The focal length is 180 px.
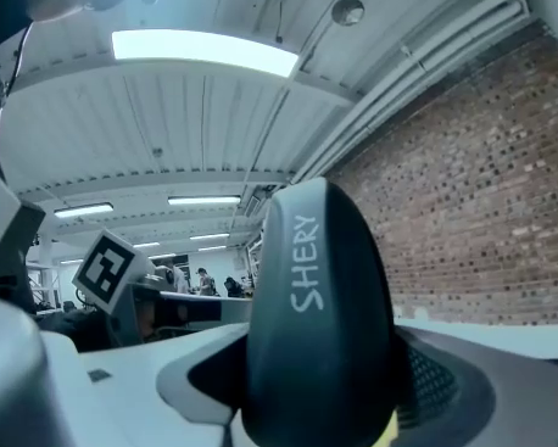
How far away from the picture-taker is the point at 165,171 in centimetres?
271.9

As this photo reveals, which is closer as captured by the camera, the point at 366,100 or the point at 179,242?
the point at 366,100

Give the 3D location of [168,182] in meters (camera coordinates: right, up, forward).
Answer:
(-1.690, 0.629, 2.710)

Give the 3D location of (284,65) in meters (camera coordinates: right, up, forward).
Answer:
(-0.016, 1.093, 1.079)

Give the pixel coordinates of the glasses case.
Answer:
[318,323]

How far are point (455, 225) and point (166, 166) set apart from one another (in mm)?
3561

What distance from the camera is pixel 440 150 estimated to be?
1.147 metres

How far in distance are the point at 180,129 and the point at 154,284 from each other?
2.396m

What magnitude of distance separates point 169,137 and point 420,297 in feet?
10.854

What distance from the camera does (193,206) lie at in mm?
4137

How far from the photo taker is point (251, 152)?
2.698m

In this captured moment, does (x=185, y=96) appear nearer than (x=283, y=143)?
Yes

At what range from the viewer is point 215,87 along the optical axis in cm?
155.3

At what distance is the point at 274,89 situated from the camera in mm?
1667

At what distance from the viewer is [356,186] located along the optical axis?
2.178 m

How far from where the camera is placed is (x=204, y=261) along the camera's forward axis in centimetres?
510.0

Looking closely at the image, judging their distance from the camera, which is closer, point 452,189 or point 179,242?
point 452,189

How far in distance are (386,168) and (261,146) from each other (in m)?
1.726
